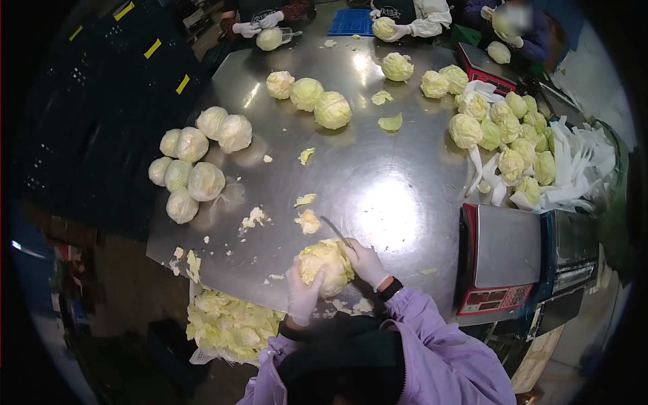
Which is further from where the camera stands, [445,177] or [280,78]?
[280,78]

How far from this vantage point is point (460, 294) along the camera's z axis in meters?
0.444

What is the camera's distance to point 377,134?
666mm

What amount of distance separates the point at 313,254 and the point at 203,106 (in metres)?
0.950

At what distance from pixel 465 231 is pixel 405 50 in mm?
973

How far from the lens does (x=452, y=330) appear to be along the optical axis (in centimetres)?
28.9

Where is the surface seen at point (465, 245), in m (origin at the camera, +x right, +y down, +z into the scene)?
(0.408, 0.134, 0.502)

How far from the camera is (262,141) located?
0.735 meters

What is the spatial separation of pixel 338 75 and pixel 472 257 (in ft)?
2.748

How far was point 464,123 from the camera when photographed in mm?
514

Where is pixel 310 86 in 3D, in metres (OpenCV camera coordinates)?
(-0.054, -0.382, 0.626)

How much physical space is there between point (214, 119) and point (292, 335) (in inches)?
29.61

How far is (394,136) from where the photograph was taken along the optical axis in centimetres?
65.6

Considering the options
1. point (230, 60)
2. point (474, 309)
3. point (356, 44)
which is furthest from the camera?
point (230, 60)

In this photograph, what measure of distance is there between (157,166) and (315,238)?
2.354 ft

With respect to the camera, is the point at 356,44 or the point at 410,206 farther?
the point at 356,44

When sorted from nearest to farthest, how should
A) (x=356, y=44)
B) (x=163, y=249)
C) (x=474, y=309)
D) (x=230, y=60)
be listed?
(x=474, y=309) → (x=163, y=249) → (x=356, y=44) → (x=230, y=60)

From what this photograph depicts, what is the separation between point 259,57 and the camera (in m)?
0.913

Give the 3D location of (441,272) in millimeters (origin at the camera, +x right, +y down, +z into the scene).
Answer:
(329, 208, 503)

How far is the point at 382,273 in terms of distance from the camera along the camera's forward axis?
1.392 feet

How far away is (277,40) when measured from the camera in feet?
2.690

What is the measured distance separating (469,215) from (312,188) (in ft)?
1.559

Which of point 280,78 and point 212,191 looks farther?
point 280,78
